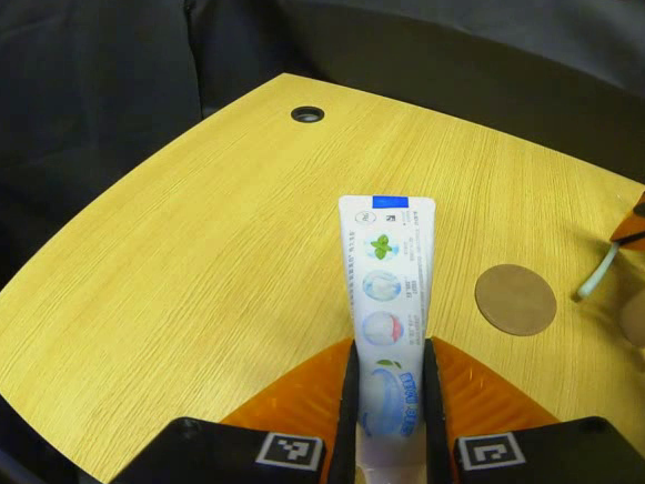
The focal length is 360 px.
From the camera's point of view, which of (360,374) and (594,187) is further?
(594,187)

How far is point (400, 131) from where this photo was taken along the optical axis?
0.488m

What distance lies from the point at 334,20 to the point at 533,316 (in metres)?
0.574

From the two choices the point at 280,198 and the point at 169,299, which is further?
the point at 280,198

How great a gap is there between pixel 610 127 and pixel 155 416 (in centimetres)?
71.7

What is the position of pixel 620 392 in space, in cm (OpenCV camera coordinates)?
(25.8, 17.3, 21.4)

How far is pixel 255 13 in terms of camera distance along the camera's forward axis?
1.751 ft

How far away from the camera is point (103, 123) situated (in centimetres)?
60.3

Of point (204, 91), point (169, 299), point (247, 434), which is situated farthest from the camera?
point (204, 91)

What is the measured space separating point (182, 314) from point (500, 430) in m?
0.265

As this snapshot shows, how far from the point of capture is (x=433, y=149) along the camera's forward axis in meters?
0.460

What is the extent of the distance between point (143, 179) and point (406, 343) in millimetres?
378

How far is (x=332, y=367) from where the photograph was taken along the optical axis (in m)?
0.129

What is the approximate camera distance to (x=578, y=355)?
0.816 ft

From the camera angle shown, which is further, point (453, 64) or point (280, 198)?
point (453, 64)

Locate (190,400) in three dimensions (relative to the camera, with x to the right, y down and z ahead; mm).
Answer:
(-106, 136, 234)

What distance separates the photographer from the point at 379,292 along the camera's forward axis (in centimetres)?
13.1

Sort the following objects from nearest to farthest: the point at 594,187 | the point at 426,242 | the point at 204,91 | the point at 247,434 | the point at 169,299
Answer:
the point at 247,434 → the point at 426,242 → the point at 169,299 → the point at 594,187 → the point at 204,91

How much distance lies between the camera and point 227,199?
1.241ft

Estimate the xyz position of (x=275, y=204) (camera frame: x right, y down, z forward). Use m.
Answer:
(-0.051, -0.044, 0.376)

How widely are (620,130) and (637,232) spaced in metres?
0.272

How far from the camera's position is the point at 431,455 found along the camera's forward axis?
0.241ft

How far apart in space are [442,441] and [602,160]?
62.8cm
